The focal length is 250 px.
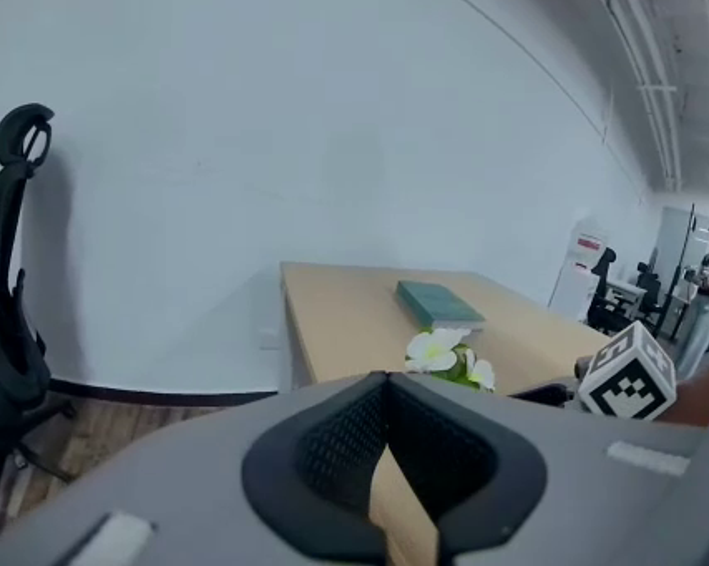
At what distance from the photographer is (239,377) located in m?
1.039

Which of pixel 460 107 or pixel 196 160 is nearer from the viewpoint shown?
pixel 196 160

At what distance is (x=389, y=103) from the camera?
2.654 ft

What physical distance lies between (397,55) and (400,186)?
534mm

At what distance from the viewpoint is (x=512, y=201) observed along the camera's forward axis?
1210 millimetres

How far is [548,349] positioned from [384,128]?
0.916m

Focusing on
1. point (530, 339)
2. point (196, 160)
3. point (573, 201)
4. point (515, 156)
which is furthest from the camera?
point (573, 201)

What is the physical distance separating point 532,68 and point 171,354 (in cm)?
230.3

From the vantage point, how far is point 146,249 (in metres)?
0.728

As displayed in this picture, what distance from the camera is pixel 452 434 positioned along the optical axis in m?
0.072

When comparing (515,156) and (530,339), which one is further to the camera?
(515,156)

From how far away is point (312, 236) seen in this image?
0.918 meters

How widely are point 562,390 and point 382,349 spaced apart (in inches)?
12.27

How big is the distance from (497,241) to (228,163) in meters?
1.343

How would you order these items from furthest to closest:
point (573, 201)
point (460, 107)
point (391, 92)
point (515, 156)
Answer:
point (573, 201) → point (515, 156) → point (460, 107) → point (391, 92)

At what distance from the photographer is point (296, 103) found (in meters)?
0.718

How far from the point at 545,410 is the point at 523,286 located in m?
1.864

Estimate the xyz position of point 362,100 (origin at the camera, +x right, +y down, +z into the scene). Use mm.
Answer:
(18, -662, 778)

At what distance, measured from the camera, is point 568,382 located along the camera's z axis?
219 mm

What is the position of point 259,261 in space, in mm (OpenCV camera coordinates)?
(-343, -74, 890)

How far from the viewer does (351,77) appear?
73.1cm

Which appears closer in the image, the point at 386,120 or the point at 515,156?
the point at 386,120

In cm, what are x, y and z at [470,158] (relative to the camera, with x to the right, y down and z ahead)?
(53.9, -58.2, 101.4)
